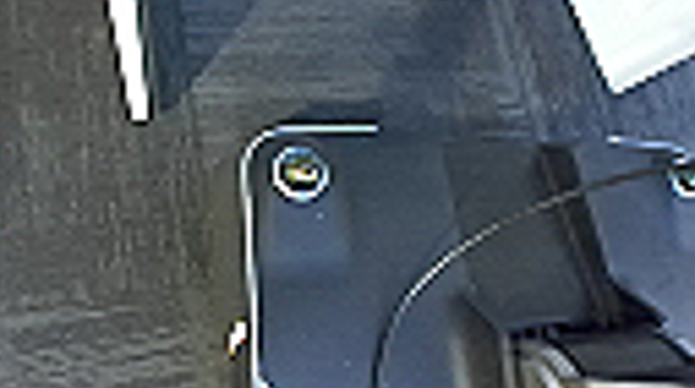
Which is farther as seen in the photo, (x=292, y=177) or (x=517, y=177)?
(x=517, y=177)

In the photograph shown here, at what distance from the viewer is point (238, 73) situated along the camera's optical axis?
2.551 ft

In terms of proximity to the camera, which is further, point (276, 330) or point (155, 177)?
point (155, 177)

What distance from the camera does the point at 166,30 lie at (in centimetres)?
75.8

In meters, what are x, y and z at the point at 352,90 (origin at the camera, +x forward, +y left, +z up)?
(0.840, -0.010, 0.175)

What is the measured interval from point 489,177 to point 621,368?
277 millimetres

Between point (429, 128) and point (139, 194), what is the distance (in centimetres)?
48.6

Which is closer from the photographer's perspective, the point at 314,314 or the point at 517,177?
the point at 314,314

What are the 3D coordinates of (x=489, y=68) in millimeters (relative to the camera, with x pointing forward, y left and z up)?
(956, -275, 242)

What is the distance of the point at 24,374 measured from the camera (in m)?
0.584

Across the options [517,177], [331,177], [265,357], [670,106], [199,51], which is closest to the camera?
[265,357]

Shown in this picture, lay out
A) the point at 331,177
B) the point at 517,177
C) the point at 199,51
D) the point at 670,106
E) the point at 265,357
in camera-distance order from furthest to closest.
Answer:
the point at 670,106 > the point at 199,51 > the point at 517,177 > the point at 331,177 > the point at 265,357

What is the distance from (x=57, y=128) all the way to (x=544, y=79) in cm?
86.5

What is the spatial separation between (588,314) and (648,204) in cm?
18.1

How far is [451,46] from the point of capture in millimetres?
936

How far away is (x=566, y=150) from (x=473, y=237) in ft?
0.609

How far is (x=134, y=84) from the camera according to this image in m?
0.591

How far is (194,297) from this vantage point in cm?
66.8

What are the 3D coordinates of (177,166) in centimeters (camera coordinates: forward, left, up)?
(70.7, 24.2, 3.8)

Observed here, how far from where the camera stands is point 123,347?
62.5 cm

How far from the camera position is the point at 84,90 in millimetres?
692

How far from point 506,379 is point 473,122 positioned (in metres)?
0.573

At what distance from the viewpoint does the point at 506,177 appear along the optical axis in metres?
0.627
